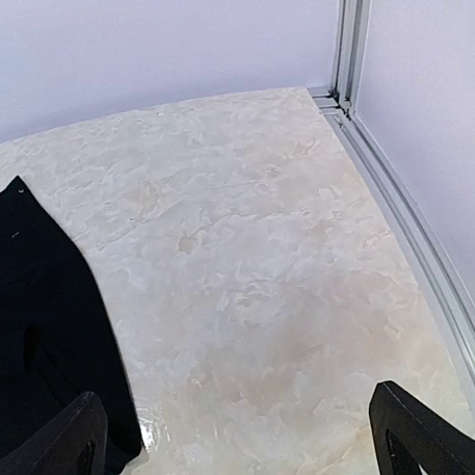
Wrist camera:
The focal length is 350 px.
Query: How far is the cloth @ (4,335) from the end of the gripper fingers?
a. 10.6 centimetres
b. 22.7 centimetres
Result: b.
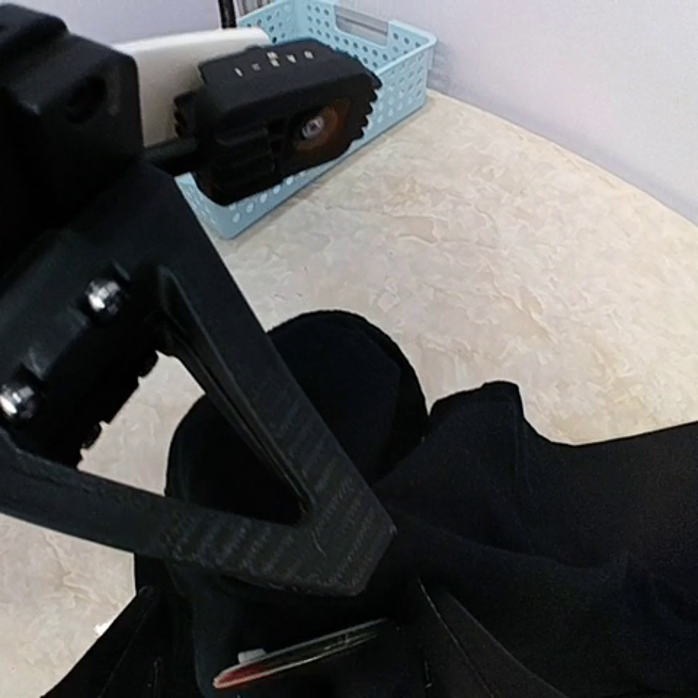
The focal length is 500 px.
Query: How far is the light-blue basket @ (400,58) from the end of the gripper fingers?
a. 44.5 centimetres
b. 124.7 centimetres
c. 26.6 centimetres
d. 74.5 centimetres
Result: a.
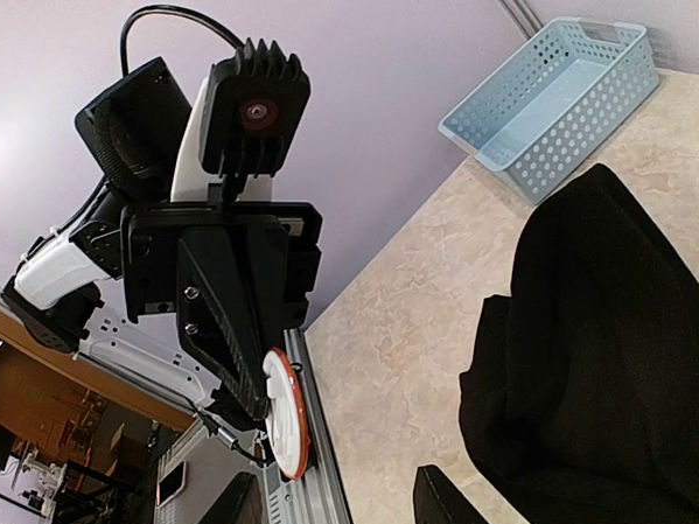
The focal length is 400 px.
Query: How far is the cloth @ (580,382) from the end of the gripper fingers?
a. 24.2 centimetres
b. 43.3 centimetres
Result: a.
